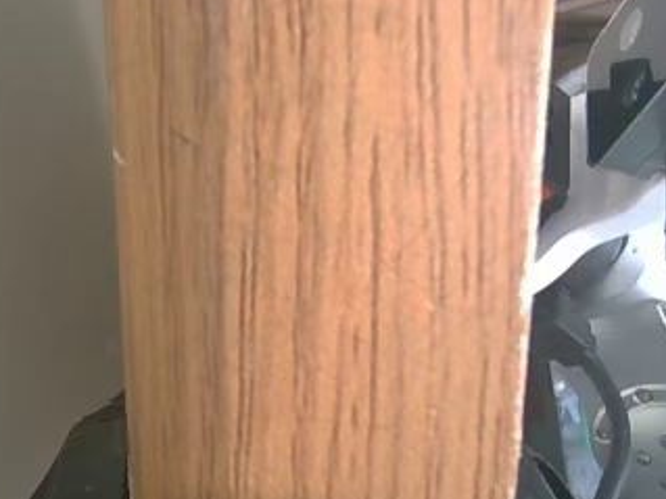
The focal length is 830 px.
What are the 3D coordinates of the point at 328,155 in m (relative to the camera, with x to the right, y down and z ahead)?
(0.000, -0.006, 0.057)

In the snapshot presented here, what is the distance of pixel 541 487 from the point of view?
0.075 m

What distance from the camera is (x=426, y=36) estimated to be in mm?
58

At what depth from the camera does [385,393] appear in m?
0.058

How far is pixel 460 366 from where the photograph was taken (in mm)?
59

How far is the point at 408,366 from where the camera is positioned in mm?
58

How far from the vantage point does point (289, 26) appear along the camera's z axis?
56 millimetres

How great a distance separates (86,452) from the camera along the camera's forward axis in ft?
0.234

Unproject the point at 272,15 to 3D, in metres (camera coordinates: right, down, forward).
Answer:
(-0.004, -0.015, 0.056)

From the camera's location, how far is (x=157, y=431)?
0.058 meters

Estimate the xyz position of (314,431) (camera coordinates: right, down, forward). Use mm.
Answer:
(-1, 13, 57)

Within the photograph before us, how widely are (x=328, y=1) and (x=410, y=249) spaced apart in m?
0.017

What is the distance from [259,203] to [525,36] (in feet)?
0.070

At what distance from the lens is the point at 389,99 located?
0.188ft

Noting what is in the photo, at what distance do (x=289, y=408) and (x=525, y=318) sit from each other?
0.058 feet

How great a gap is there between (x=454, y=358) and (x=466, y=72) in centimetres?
1.9
